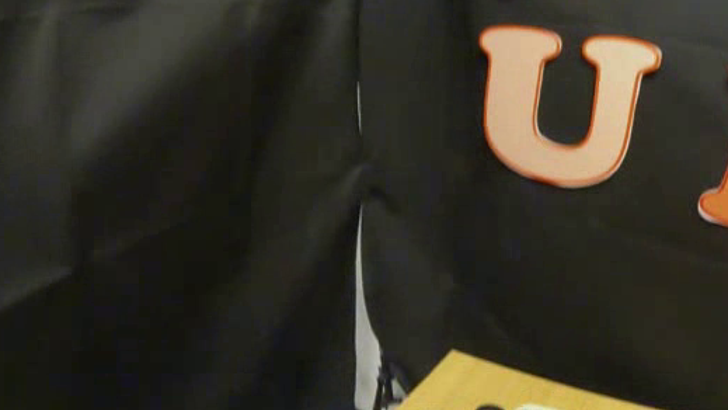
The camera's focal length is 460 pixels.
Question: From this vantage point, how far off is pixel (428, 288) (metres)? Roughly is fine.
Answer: 1.11 m

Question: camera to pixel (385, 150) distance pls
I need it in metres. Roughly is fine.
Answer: 1.08 m

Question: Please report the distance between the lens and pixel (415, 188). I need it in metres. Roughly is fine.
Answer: 1.06 m

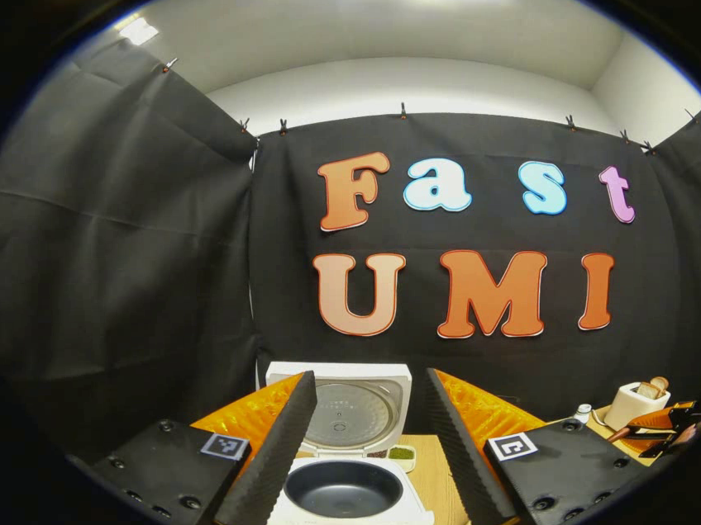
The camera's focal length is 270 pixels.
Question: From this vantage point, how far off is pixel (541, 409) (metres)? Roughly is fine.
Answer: 0.64 m

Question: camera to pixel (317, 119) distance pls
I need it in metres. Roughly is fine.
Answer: 1.18 m

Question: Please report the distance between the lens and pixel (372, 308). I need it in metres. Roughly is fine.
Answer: 0.94 m

